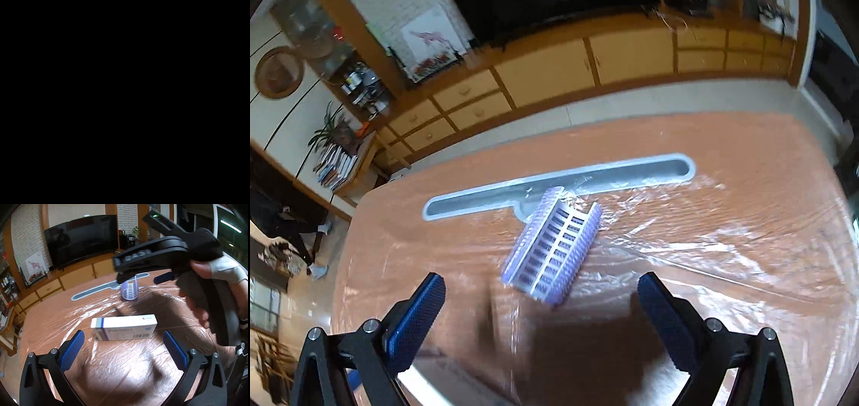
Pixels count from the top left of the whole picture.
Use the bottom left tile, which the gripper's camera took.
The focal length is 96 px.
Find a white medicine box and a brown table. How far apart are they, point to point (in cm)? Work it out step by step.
White medicine box: pixel (124, 328), depth ≈ 12.9 cm
Brown table: pixel (46, 322), depth ≈ 18.3 cm
Gap in the image plane ≈ 19.6 cm
Depth gap = 18.3 − 12.9 = 5.4 cm
Total distance = √(gap in the image plane² + depth gap²) = √(19.6² + 5.4²) = 20.3 cm
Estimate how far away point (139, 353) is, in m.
0.138
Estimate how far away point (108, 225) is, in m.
1.153
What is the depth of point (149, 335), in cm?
15.1
